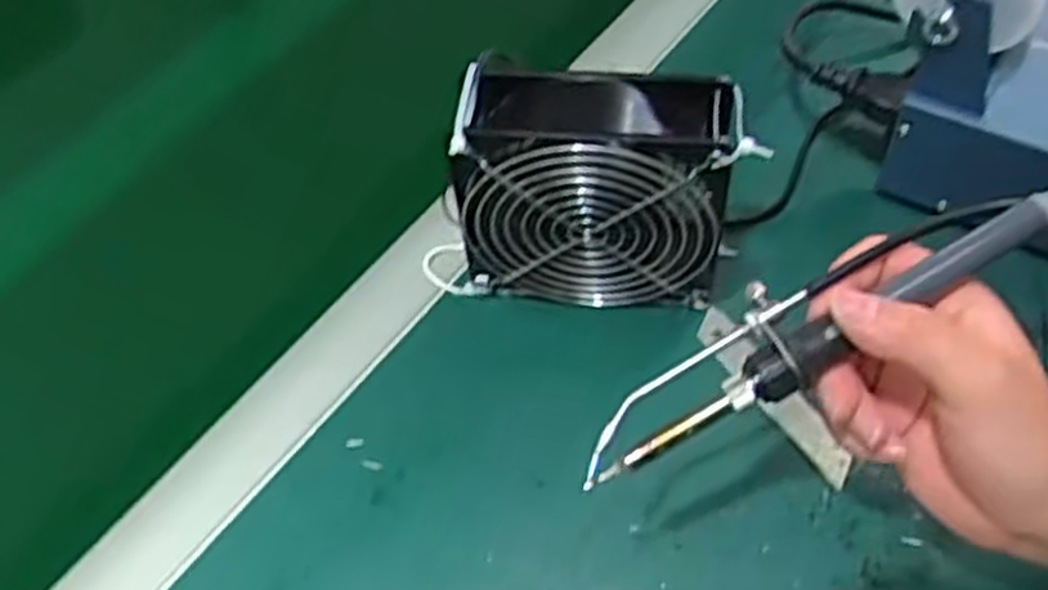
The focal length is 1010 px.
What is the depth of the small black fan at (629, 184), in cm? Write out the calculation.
Edge pixels: (448, 153), (771, 153)
Physical size ≈ 15.1 cm
Size in the image = 771 - 448 = 323 px
Depth = focal length × physical size / size in the image = 1010 × 15.1 / 323 = 47.2 cm
